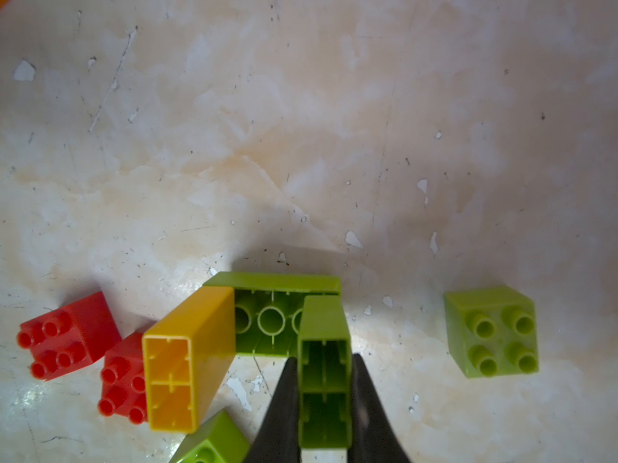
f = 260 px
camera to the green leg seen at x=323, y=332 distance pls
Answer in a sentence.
From the viewpoint of this photo, the green leg seen at x=323, y=332 is 7.8 centimetres away.
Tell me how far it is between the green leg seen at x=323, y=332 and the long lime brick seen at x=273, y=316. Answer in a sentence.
The 3D distance between the green leg seen at x=323, y=332 and the long lime brick seen at x=273, y=316 comes to 5.0 centimetres.
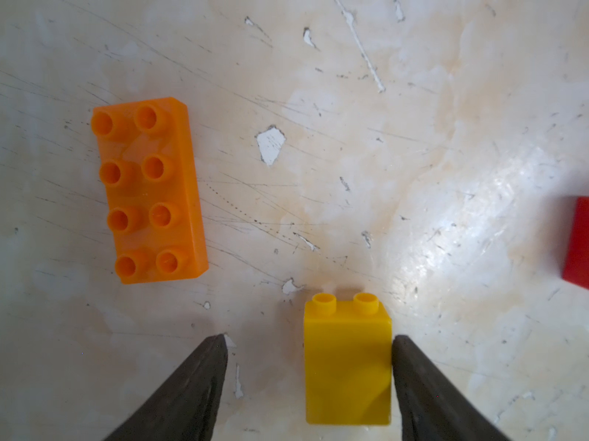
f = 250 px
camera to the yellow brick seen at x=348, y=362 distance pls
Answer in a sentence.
From the viewpoint of this photo, the yellow brick seen at x=348, y=362 is 8.9 centimetres away.
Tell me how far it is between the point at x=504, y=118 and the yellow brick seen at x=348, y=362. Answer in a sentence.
The 3D distance between the point at x=504, y=118 and the yellow brick seen at x=348, y=362 comes to 10.3 centimetres.
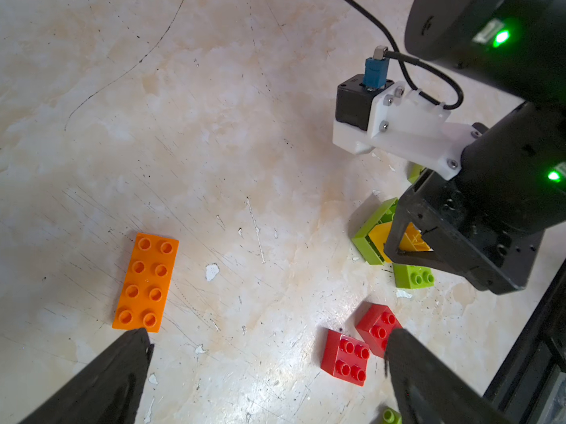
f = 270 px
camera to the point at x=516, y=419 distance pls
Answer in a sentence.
From the viewpoint of this photo, the point at x=516, y=419 is 32.8 centimetres away.
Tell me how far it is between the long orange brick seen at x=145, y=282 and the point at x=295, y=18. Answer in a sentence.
The 3D distance between the long orange brick seen at x=145, y=282 and the point at x=295, y=18 comes to 31.5 centimetres.
